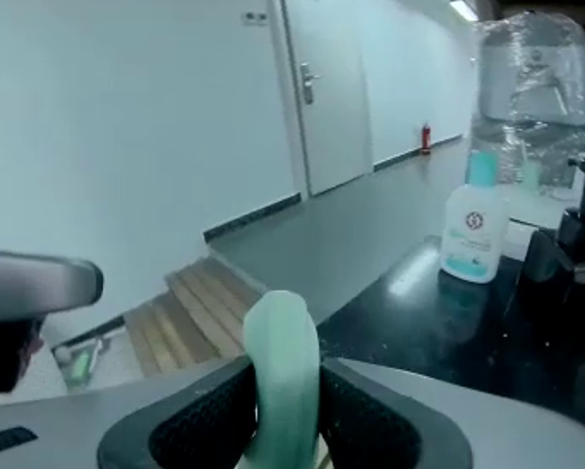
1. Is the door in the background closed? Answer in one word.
Yes
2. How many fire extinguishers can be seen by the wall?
There is one fire extinguisher.
3. The surface at (326, 282) is how far from the surface at (337, 181), in feet? Roughly is fine.
About 5 ft.
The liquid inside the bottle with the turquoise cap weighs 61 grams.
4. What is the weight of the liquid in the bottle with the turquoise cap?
61 grams
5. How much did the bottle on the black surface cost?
The photo can't show what the bottle cost.
6. Along the viewing direction, how far away is the surface at (179, 47), in feet? Roughly is fine.
About 4 ft.
7. i need the depth for the surface at (184, 298)
Give it in feet. Roughly is fine.
About 4 ft.
